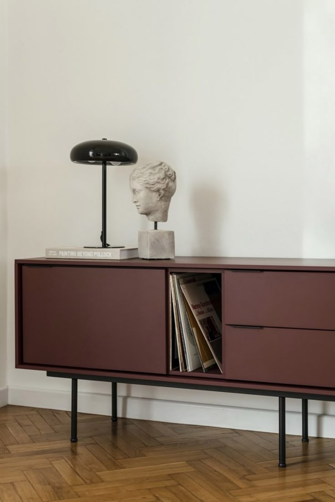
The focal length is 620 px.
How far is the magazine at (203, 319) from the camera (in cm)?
252.9
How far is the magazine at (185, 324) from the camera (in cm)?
242.4
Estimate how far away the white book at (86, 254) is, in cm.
260.0
